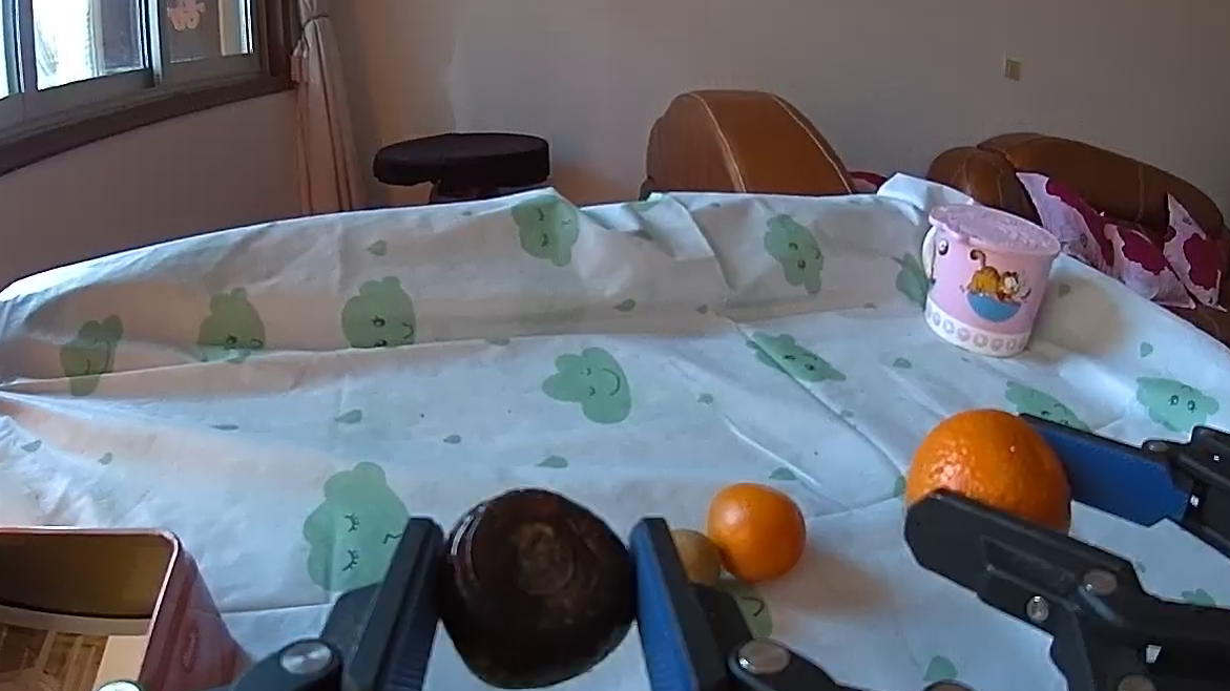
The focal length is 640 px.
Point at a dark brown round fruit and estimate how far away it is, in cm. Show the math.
Pixel: (539, 584)
Opposite edges: (448, 632), (621, 541)
Size in the image = sqrt((621 - 448)^2 + (632 - 541)^2) = 195 px
Physical size ≈ 3.4 cm
Distance from the camera = focal length * physical size / size in the image = 640 * 3.4 / 195 = 11.2 cm
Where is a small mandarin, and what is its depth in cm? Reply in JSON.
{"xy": [755, 529], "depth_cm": 20.2}
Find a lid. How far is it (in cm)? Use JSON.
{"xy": [995, 230], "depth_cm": 35.2}
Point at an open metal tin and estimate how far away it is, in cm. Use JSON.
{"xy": [27, 558], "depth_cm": 16.3}
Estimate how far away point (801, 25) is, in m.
2.064
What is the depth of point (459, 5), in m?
2.174
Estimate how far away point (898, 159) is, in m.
2.252
